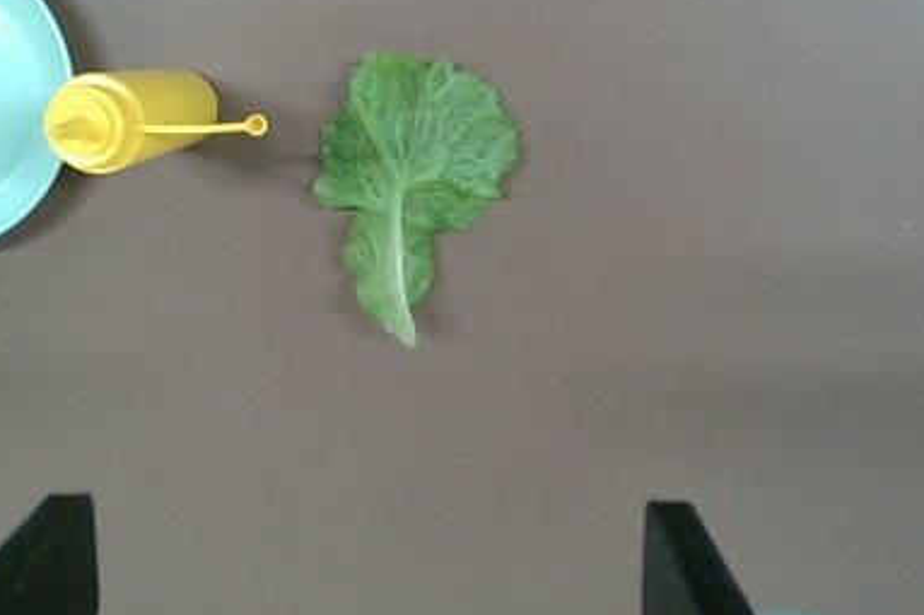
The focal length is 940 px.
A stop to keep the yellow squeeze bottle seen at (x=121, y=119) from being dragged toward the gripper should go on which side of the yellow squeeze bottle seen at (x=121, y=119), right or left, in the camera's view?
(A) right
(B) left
(A) right
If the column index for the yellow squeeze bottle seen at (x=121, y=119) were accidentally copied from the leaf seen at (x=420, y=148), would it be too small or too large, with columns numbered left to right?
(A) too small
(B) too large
(B) too large
